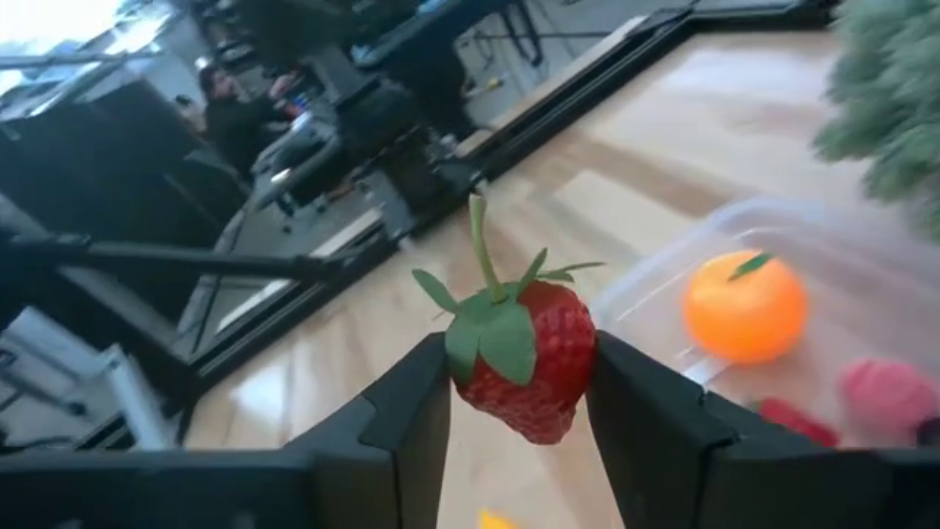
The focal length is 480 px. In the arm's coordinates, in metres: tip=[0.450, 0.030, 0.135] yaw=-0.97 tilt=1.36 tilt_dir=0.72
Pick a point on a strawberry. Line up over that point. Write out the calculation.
Strawberry: pixel (528, 357)
Where the gripper would land: (518, 348)
Offset right in the picture: about 0.007 m
Offset up in the picture: about -0.017 m
Picture right, in the arm's axes = (cos(yaw), sin(yaw)) = (cos(-0.97), sin(-0.97)) = (0.565, -0.825)
Picture up, in the arm's axes = (-sin(yaw), cos(yaw)) = (0.825, 0.565)
Move = offset right * picture right + offset up * picture up = 0.007 * (0.565, -0.825) + (-0.017) * (0.825, 0.565) = (-0.010, -0.015) m
Target = tip + move = (0.450, 0.030) + (-0.010, -0.015) = (0.440, 0.015) m
Distance to move = sqrt((-0.010)^2 + (-0.015)^2) = 0.018 m
Lined up already (within 0.02 m)? 0.018 < 0.02, so yes
